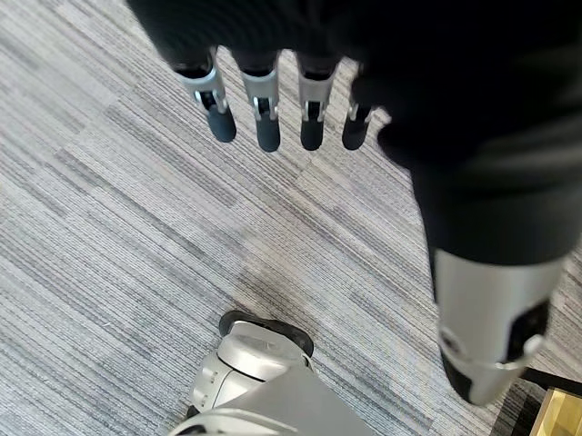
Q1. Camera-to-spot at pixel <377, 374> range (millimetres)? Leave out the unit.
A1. 575

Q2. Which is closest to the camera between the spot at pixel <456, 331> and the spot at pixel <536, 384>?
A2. spot at pixel <456, 331>

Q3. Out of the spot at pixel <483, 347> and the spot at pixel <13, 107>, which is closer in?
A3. spot at pixel <483, 347>

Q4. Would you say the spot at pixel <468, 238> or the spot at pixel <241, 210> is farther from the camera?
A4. spot at pixel <241, 210>

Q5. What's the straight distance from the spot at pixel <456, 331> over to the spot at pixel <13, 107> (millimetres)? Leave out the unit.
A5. 811

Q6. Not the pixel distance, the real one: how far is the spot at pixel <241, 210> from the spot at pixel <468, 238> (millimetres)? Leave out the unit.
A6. 544

